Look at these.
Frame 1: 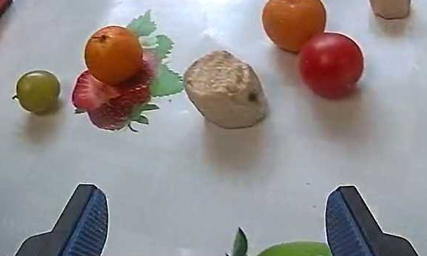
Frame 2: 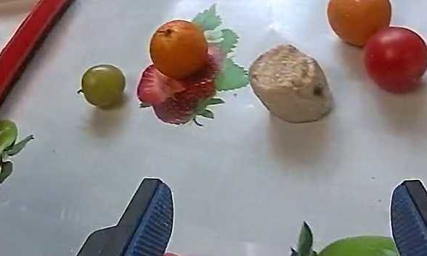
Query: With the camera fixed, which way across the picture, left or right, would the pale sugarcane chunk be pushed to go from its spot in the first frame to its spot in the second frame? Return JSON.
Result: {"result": "right"}
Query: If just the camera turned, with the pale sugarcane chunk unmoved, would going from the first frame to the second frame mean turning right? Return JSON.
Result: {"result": "no"}
